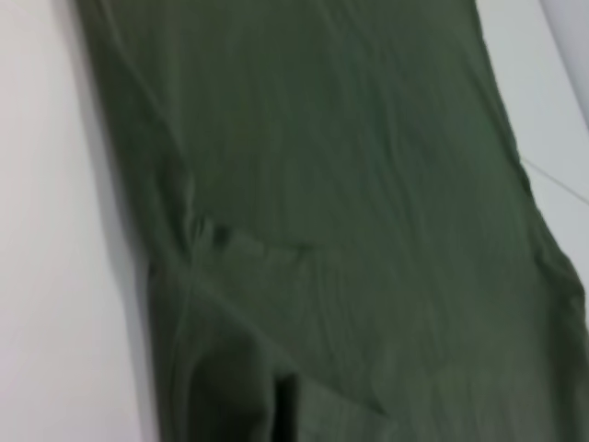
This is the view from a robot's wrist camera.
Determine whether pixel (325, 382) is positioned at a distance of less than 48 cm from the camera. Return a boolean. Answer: true
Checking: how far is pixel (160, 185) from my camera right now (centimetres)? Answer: It's about 23 cm away.
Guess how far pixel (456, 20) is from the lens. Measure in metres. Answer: The depth is 0.61 m.
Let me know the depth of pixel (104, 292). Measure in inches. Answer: About 8 in from the camera.
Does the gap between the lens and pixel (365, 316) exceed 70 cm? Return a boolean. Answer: false
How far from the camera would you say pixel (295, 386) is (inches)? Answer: Close to 10 in.
